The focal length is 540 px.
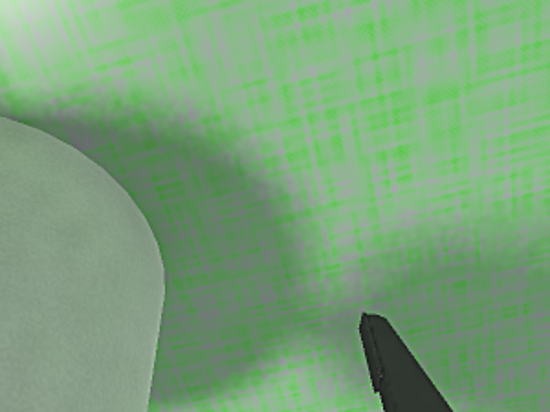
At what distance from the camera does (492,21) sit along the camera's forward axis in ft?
0.38

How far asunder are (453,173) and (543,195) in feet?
0.08

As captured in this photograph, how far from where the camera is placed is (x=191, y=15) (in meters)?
0.11

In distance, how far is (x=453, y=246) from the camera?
14.2 cm

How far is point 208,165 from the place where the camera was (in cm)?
12.5

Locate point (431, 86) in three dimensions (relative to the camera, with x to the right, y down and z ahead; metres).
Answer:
(0.033, -0.026, 0.120)

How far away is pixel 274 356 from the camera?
157 millimetres

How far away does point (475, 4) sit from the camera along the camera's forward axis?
11.2 cm

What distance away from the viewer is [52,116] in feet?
0.38

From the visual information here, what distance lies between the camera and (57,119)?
0.12 m

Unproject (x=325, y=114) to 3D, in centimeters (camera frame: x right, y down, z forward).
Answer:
(1.1, -2.0, 12.1)

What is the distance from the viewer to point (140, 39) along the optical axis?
110 mm

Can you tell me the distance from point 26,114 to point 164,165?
0.03 meters

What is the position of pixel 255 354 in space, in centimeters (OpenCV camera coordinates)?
(-0.6, 4.3, 15.6)
